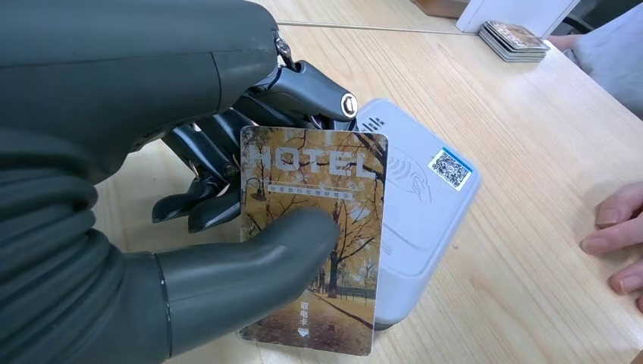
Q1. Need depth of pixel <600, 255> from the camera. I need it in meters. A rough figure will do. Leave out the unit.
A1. 0.23

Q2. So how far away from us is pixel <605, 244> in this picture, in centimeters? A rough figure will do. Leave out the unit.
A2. 22

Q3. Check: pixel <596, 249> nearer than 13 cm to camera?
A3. no

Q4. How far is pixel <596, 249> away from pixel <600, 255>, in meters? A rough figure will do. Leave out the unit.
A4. 0.01

